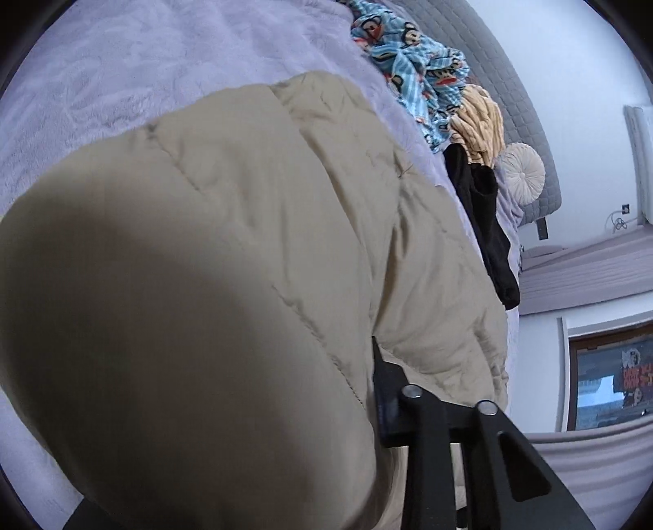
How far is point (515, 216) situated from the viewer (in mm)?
1170

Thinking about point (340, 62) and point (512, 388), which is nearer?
point (340, 62)

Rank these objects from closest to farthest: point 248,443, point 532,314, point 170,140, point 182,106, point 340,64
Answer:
point 248,443 → point 170,140 → point 182,106 → point 340,64 → point 532,314

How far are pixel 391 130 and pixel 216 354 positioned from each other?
0.325 m

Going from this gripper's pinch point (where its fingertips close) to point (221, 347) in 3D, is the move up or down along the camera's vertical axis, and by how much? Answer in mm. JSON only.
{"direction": "up", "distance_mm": 18}

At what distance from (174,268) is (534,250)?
2.343 meters

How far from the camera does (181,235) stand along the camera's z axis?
2.52 inches

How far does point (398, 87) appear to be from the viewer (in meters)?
0.337

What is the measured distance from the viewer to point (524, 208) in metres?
1.196

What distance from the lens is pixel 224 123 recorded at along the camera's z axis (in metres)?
0.092

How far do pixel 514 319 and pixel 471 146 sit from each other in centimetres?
68.6

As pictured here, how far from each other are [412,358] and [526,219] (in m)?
1.791

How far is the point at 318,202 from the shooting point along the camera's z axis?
107 mm

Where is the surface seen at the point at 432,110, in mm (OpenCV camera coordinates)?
(215, -347, 407)

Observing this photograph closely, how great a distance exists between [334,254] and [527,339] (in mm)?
1768

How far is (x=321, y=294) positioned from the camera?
94mm

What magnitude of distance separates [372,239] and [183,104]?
5.42 inches

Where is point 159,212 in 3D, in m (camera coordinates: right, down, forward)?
(-0.051, -0.020, 0.062)

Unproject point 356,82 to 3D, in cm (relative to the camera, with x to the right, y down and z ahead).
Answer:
(3.5, -24.7, 24.6)

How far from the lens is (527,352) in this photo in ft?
3.838

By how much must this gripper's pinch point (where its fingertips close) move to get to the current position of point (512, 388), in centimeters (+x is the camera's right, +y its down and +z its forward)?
(66.5, 36.9, 53.7)

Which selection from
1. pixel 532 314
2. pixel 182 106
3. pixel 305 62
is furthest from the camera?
pixel 532 314

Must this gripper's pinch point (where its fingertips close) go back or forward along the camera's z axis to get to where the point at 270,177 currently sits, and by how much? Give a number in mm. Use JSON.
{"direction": "back", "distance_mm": 33}

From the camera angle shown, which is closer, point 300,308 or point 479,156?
point 300,308

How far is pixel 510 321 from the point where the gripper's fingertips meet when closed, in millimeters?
929

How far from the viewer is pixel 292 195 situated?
0.100m
